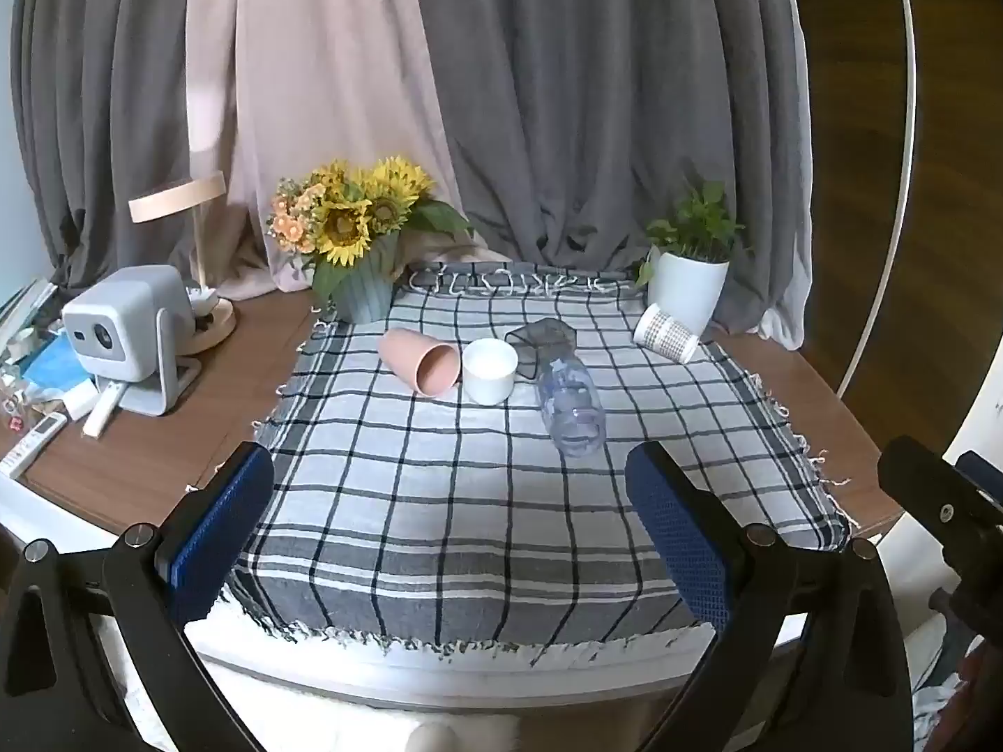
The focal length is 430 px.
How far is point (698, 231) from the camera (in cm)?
57.6
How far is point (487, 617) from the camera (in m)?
0.325
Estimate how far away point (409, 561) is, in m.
0.340
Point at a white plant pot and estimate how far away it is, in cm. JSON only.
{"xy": [684, 288], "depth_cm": 59.9}
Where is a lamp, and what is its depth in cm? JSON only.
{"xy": [188, 194], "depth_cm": 53.5}
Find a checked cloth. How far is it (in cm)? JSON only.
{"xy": [440, 521], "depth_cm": 38.0}
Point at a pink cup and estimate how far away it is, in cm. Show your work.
Position in the image: (402, 357)
Endpoints: (408, 385), (427, 335)
Size in pixels = √((427 - 408)² + (385 - 335)²) = 53 px
True size ≈ 6.7 cm
Depth = focal length · true size / size in pixels = 430 · 6.7 / 53 = 54.4 cm
